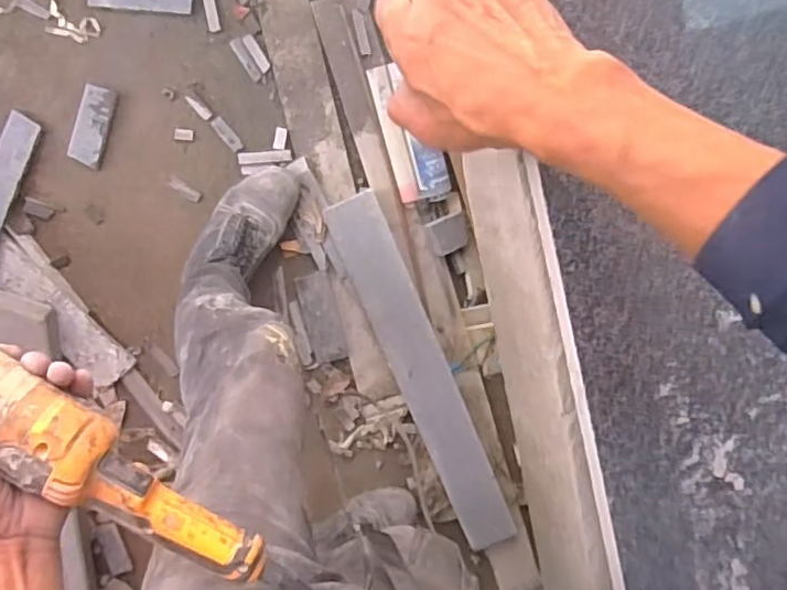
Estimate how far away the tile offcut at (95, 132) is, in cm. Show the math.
Endpoints: (103, 86), (81, 164)
Real size ≈ 13.9 cm
Apparent size = √((103 − 81)² + (164 − 86)²) = 81 px
Focal length ≈ 660 px
Distance = focal length × real size ÷ apparent size = 660 × 13.9 ÷ 81 = 113.3 cm
